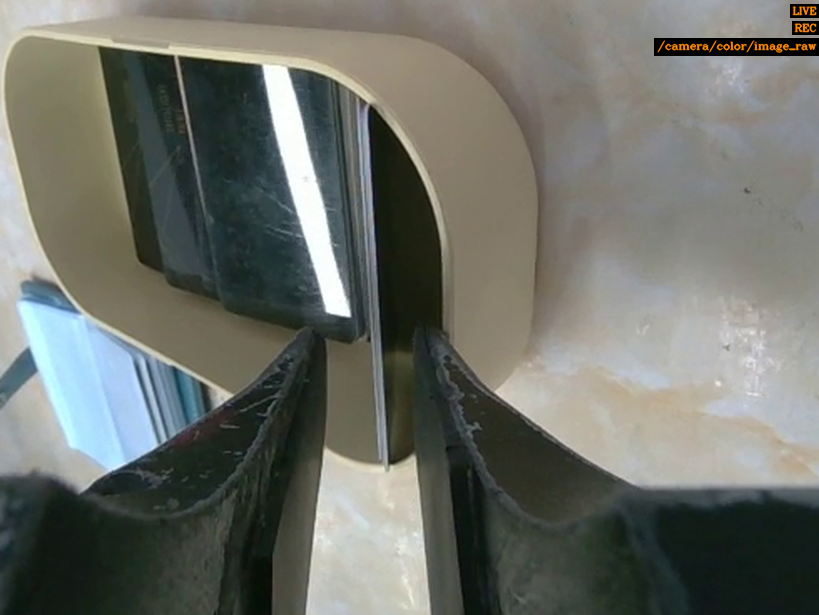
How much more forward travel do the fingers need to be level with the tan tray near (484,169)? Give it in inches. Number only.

1.1

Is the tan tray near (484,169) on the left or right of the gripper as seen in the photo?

right

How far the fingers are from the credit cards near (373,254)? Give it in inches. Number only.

0.9

